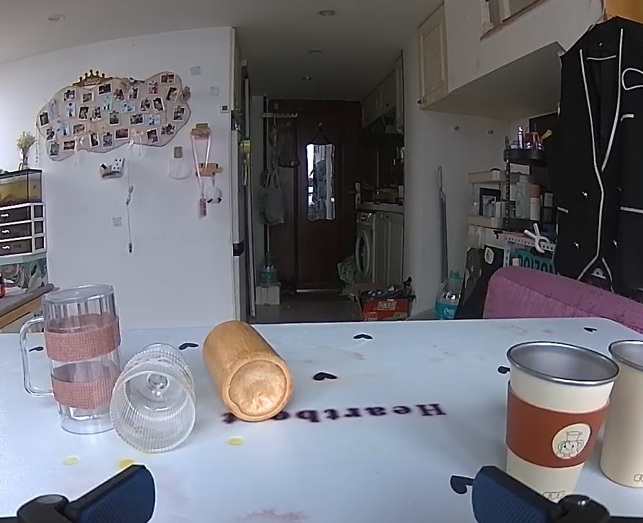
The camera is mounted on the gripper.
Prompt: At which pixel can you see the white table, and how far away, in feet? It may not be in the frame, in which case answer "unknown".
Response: 315,507, 1.0 ft

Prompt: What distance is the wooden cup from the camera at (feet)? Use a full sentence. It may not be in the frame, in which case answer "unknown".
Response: The wooden cup sits 1.4 ft from the camera.

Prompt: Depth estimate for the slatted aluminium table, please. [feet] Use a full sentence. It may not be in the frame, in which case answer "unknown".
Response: unknown

